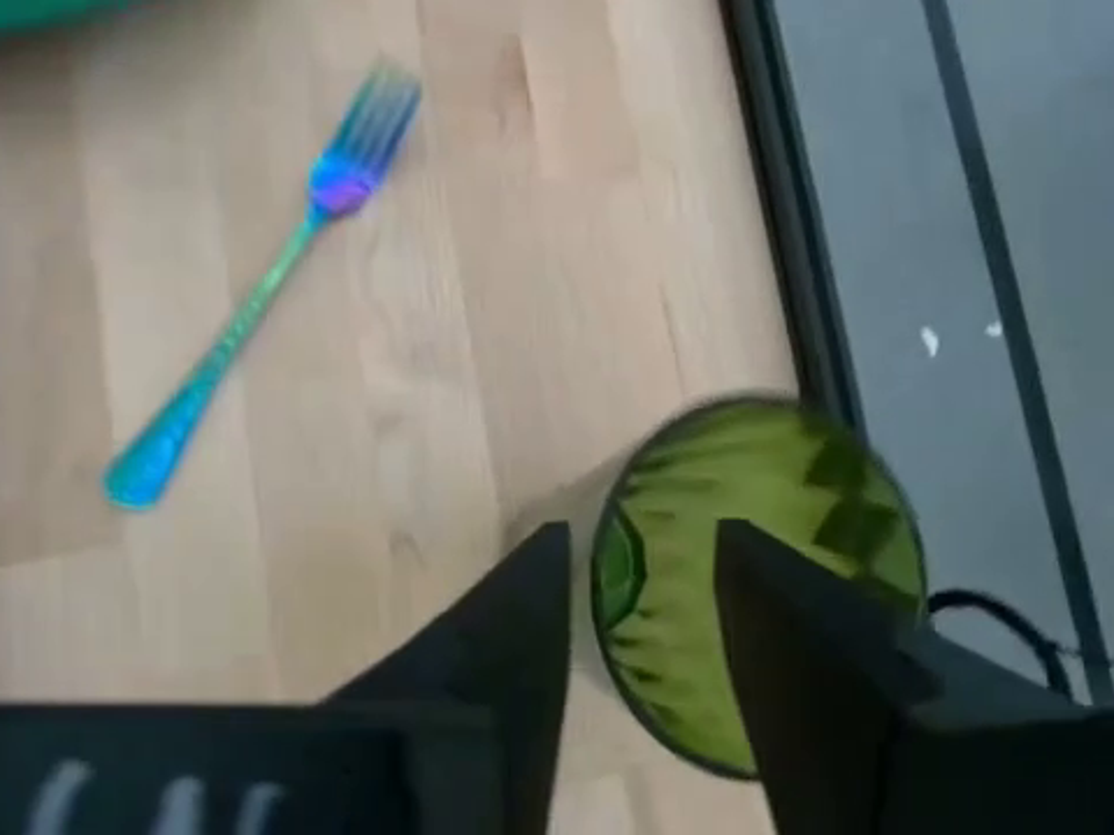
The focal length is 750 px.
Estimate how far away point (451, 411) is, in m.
0.316
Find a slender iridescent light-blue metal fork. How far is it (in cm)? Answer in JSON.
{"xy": [349, 170], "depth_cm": 31.3}
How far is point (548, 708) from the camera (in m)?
0.078
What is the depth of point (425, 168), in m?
0.329
